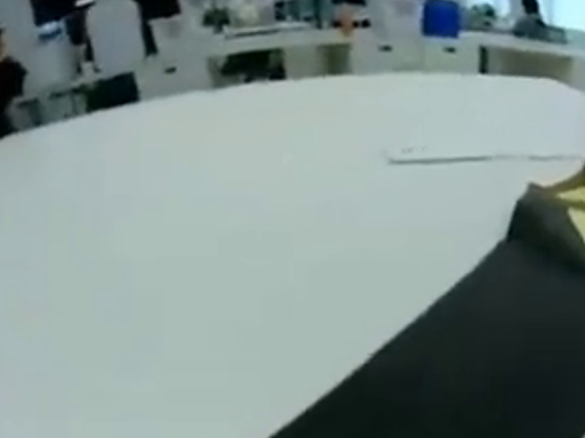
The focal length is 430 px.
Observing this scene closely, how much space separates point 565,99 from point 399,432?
3.170ft

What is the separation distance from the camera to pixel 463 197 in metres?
0.39

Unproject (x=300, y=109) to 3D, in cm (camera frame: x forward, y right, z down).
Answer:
(74.9, 1.7, -19.7)

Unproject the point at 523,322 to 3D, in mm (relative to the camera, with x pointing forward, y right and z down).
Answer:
(229, 143, 57)

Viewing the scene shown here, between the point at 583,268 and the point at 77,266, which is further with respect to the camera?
the point at 77,266

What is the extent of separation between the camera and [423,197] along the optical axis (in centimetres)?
39.3

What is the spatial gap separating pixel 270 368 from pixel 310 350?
25 mm

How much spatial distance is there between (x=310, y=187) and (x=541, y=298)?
24.6 centimetres

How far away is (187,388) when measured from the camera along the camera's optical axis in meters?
0.21

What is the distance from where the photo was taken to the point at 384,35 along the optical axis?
7.480 feet

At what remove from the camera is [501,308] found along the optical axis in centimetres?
24.3

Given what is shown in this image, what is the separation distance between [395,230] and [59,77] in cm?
245.4

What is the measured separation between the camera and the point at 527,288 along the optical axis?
0.26 meters

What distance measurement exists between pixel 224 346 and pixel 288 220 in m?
0.16

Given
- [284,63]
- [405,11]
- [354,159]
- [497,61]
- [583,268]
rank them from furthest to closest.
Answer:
[284,63]
[497,61]
[405,11]
[354,159]
[583,268]

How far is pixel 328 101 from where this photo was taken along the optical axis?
793 millimetres

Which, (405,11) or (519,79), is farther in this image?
(405,11)

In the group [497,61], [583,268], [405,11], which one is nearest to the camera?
[583,268]

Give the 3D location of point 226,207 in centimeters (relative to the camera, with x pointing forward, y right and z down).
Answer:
(40.2, -6.2, -1.1)

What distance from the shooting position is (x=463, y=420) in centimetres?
17.5

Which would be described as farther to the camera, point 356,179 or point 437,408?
point 356,179

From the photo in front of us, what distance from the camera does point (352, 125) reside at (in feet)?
2.06

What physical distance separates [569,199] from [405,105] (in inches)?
16.36
